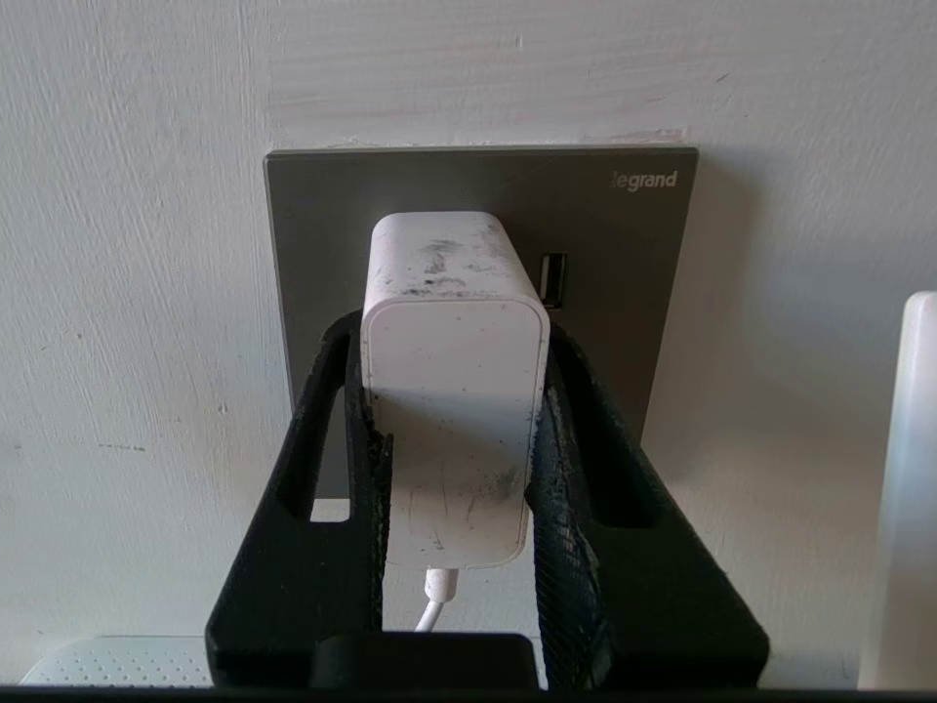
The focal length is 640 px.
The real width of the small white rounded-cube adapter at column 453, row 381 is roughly 2.9 cm.
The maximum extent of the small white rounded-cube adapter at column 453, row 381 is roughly 7.1 cm.
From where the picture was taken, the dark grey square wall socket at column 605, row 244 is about 13.7 cm away.
